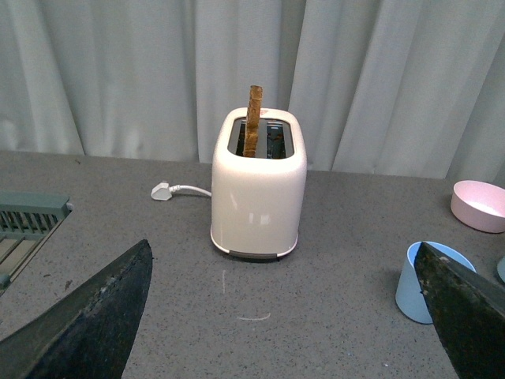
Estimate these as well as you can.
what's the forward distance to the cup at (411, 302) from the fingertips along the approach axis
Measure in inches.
7.6 in
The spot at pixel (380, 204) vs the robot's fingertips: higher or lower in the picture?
Higher
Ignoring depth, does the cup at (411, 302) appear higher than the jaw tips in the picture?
No
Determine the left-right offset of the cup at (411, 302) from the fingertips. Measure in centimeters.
Right: 19.1 cm
